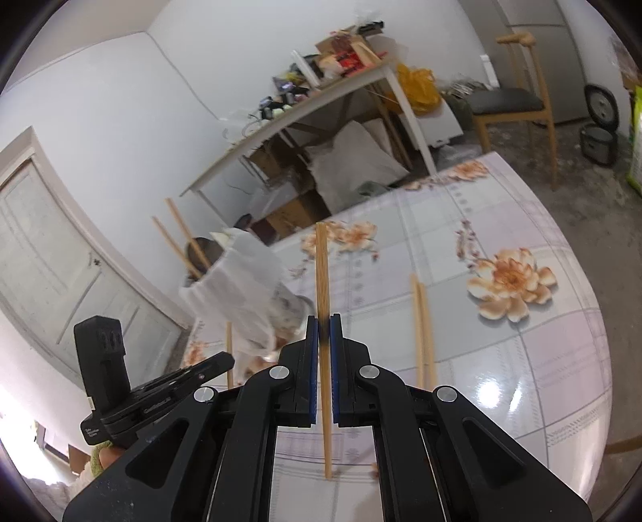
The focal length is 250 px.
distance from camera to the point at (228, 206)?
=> Close to 202cm.
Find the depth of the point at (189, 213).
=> Approximately 166cm.
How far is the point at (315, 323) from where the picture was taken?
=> It's roughly 11cm from the lens.
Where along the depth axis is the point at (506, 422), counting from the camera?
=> About 14cm from the camera.
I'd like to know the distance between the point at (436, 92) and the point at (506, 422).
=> Approximately 181cm.
